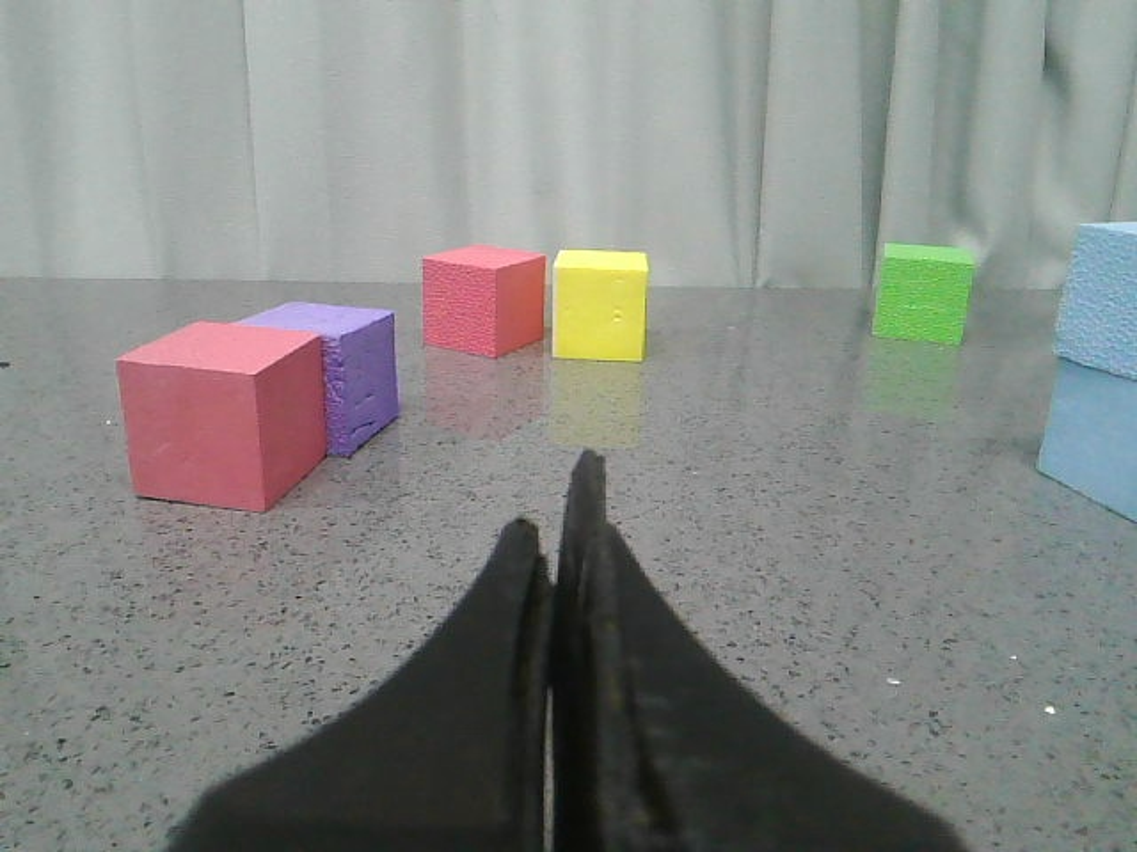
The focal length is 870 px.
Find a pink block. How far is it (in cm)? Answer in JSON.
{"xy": [222, 400], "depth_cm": 34.4}
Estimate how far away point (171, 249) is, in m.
0.758
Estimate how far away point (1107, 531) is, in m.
0.363
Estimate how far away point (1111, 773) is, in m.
0.233
